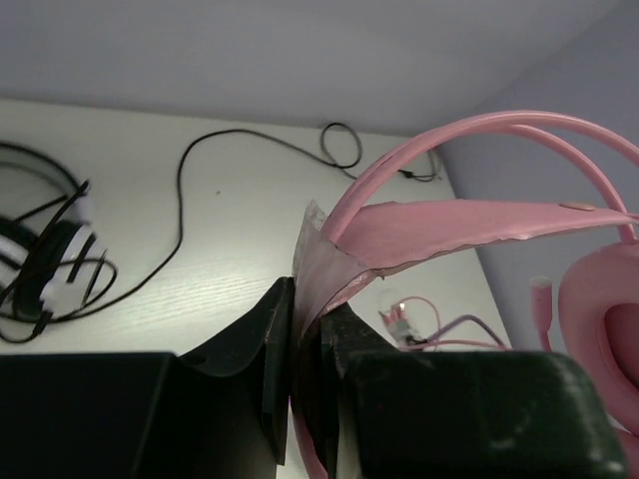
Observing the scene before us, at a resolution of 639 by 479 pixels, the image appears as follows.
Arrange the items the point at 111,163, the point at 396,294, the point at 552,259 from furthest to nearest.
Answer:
the point at 552,259
the point at 396,294
the point at 111,163

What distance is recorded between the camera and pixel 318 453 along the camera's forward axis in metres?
0.11

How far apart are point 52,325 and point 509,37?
0.80 m

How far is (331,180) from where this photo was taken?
726 millimetres

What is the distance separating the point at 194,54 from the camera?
50.0 cm

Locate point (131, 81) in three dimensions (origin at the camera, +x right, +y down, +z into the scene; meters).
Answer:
(-0.251, -0.215, 0.508)

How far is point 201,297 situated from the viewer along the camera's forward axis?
0.52 metres

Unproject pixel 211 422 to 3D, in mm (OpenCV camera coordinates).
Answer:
(-15, 23, 51)

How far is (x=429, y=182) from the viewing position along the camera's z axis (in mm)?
896

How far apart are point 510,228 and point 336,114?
0.65 m

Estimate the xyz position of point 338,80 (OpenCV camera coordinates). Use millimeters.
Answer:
(27, -272, 644)

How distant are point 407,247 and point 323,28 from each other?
49.6cm

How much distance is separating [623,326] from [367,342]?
157mm

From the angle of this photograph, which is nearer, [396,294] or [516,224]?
[516,224]

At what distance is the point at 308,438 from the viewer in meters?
0.11

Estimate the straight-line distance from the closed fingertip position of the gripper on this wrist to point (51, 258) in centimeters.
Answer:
31.9

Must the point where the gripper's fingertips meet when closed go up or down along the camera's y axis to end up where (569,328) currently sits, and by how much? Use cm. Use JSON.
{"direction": "down", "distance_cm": 2.5}

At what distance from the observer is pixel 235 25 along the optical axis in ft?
1.56

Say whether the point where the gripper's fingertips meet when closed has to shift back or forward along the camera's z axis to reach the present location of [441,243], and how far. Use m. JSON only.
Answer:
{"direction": "back", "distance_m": 0.021}

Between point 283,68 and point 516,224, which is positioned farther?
point 283,68

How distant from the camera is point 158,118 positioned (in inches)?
22.52

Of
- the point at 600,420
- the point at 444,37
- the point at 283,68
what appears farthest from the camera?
the point at 444,37

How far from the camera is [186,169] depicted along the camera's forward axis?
1.870 ft

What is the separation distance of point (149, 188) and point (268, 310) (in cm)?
48.5

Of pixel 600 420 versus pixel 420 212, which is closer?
pixel 600 420

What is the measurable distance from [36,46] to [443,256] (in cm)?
74.2

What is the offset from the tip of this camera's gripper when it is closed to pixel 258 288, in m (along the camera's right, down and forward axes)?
(-0.088, 0.048, 0.420)
